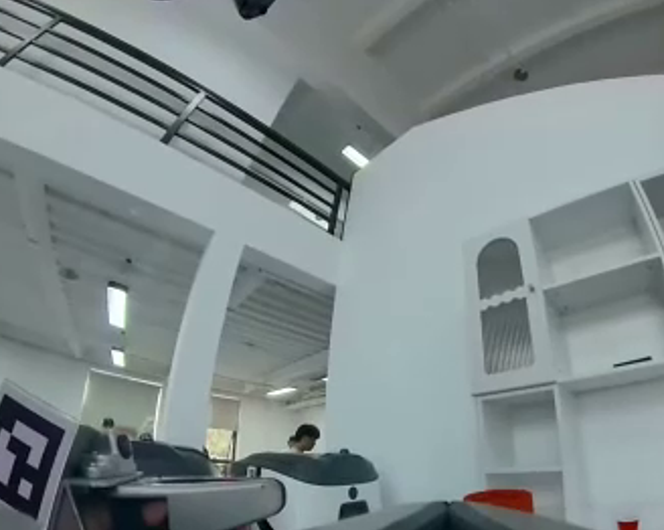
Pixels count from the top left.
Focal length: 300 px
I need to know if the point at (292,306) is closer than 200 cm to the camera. no
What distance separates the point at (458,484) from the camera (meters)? About 0.928 m.
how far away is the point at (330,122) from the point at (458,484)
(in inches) Estimated: 144.2 in.
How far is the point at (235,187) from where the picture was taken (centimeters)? Looks like 223.5 cm.
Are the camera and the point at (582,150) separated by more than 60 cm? yes
